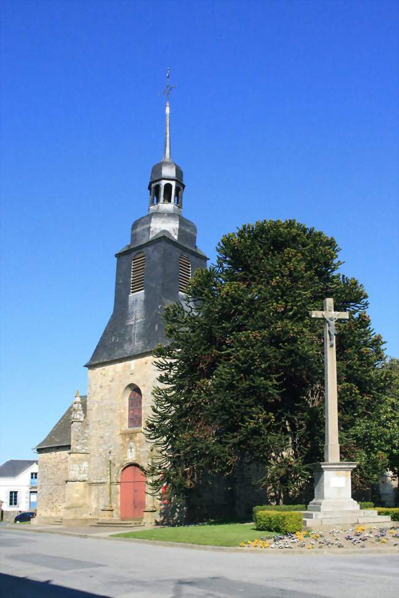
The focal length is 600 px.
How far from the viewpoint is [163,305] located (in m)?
31.6

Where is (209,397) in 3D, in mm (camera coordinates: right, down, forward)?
(380, 3689, 22500)

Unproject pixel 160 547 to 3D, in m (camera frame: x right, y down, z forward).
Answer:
(-1.07, 6.80, 16.38)

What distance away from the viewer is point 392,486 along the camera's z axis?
30.2 meters

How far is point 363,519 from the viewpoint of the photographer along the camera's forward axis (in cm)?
1694

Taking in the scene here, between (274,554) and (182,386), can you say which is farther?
(182,386)

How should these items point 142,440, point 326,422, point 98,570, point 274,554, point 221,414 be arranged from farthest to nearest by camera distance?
point 142,440
point 221,414
point 326,422
point 274,554
point 98,570

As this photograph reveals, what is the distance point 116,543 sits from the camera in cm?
1805

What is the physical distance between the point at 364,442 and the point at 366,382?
7.50ft

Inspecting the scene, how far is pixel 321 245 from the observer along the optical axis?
2566 centimetres

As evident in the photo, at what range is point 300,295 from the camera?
22594 mm

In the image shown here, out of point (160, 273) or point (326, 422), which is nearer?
point (326, 422)

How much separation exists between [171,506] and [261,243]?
1274 cm

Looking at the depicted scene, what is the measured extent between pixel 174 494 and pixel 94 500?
761cm

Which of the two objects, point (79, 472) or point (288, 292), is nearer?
point (288, 292)

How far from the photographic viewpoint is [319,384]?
76.5 feet

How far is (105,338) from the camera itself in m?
33.9

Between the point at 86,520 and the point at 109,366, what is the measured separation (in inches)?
313

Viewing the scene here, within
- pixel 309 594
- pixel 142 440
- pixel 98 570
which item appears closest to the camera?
pixel 309 594

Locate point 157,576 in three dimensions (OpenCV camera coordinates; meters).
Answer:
(-0.74, 4.86, 10.49)

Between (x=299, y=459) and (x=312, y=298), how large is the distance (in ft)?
21.0

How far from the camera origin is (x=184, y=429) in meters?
24.3

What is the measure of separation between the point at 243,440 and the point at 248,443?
0.25 meters
